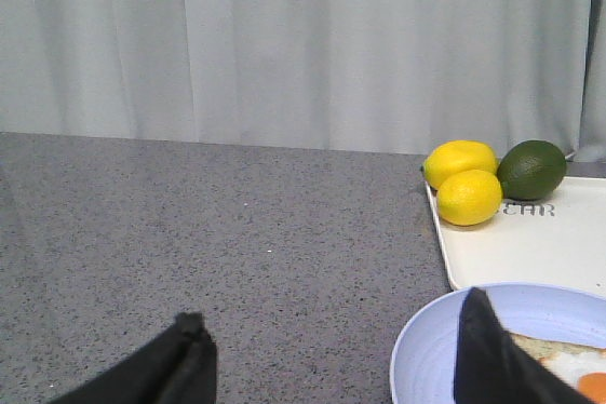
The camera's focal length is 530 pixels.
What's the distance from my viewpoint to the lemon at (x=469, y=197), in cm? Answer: 52.6 cm.
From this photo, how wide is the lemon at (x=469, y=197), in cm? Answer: 6.5 cm.
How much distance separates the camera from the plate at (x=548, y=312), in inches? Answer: 16.1 in.
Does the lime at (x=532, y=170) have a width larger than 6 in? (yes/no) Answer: No.
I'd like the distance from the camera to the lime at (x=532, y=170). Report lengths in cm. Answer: 57.4 cm.
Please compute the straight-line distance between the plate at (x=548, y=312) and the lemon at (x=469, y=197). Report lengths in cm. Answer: 15.5 cm.
